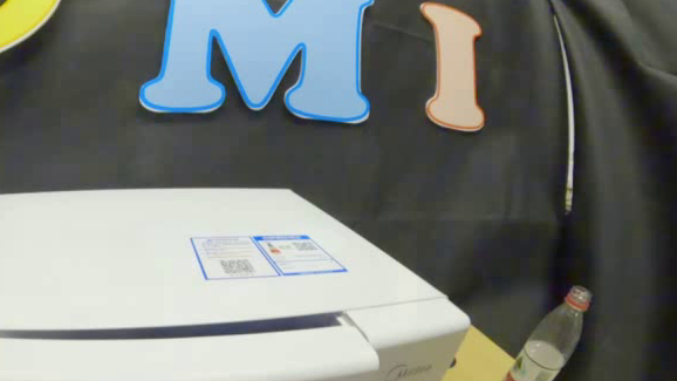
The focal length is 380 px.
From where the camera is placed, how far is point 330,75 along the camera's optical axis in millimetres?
570

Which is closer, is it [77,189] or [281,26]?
[77,189]

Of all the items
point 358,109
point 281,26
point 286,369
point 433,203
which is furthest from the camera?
point 433,203

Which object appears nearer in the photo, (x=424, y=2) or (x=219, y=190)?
(x=219, y=190)

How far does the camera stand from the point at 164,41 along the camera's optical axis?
0.440 m

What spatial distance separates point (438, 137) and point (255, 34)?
0.384m

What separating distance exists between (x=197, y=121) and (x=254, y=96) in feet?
0.302

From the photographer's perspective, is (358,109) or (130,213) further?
(358,109)

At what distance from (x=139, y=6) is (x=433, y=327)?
0.538 m

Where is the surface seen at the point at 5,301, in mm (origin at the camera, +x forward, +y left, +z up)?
(118, 157, -55)

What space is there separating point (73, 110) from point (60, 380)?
0.438 m

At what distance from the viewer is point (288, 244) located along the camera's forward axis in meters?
0.264

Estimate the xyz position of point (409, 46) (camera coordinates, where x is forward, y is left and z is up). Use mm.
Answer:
(641, -146, 301)

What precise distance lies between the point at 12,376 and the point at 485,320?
973 millimetres

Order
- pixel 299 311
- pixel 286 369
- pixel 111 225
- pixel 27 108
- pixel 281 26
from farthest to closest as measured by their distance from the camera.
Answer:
pixel 281 26, pixel 27 108, pixel 111 225, pixel 299 311, pixel 286 369

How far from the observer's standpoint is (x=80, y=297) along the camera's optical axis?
143mm

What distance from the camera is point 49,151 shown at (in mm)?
382

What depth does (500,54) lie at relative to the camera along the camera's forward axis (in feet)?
2.517

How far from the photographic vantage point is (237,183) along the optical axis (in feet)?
1.730

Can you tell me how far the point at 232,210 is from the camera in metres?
0.332

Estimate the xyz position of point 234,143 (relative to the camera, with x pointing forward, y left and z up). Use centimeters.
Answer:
(51.6, 14.3, 7.8)

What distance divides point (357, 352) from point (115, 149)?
1.435 feet

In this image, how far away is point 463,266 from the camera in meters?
0.786
